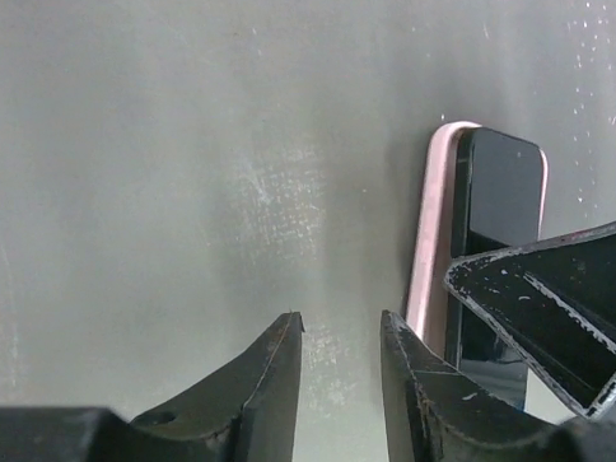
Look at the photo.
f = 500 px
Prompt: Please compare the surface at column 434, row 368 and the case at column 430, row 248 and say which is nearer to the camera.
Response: The surface at column 434, row 368

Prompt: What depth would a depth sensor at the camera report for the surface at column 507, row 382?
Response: Approx. 0.24 m

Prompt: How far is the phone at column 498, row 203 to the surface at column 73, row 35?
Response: Approx. 0.19 m

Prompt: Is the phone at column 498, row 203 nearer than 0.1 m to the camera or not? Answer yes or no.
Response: No

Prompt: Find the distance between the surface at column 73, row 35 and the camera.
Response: Approx. 0.18 m

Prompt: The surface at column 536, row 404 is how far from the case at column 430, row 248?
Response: Approx. 0.13 m

